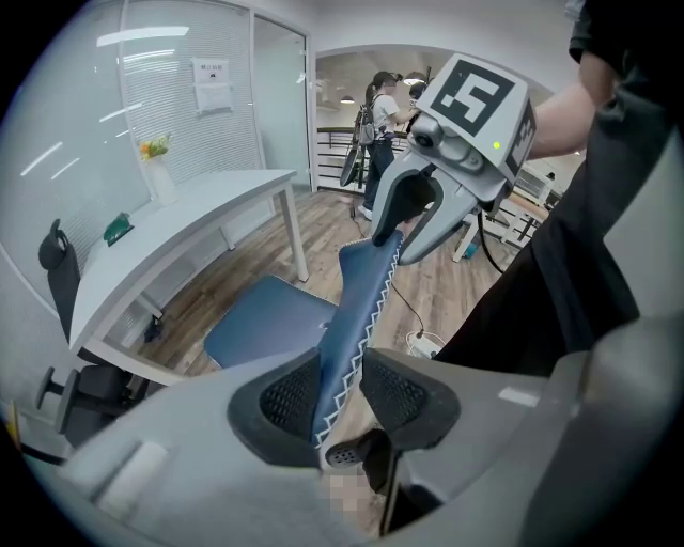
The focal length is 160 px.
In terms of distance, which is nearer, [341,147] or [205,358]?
[205,358]

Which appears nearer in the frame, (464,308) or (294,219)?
(294,219)

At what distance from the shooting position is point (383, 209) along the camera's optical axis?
173 millimetres

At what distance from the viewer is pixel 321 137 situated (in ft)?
6.831

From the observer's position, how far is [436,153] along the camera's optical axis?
0.112 metres

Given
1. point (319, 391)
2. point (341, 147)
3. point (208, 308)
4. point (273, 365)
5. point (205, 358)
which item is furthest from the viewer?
point (341, 147)

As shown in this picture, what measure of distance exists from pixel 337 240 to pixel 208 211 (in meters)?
1.240

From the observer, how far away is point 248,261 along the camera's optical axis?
1.343 meters

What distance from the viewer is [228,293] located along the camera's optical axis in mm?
1096

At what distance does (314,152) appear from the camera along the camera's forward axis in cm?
215.1

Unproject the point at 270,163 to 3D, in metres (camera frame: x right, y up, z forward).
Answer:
(-0.830, 1.305, 1.662)

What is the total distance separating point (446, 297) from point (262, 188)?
135.0 cm

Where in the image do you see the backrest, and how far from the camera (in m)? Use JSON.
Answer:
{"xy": [358, 311], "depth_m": 0.123}

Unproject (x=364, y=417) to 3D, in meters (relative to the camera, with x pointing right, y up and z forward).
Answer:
(0.128, -0.723, 0.619)

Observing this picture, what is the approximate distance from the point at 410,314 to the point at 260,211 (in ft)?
6.160

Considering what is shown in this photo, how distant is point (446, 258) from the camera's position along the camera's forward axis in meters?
1.397

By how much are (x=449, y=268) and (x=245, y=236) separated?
82.86 inches

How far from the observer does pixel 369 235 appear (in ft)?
5.364
